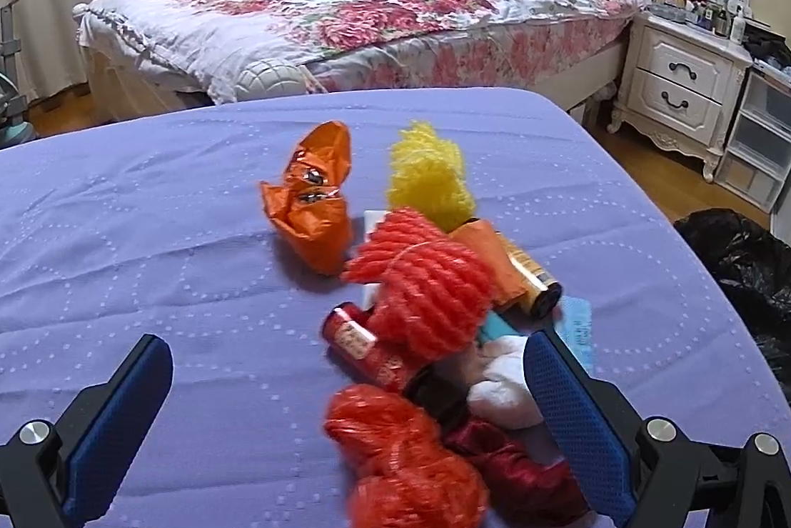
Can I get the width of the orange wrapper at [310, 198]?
4.9 centimetres
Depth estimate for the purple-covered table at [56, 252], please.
27.1 centimetres
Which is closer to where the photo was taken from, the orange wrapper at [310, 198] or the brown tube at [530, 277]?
the brown tube
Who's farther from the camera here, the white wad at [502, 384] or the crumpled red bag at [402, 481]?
the white wad
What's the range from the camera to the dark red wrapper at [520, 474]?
13.3 centimetres
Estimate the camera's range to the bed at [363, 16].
69.9 centimetres
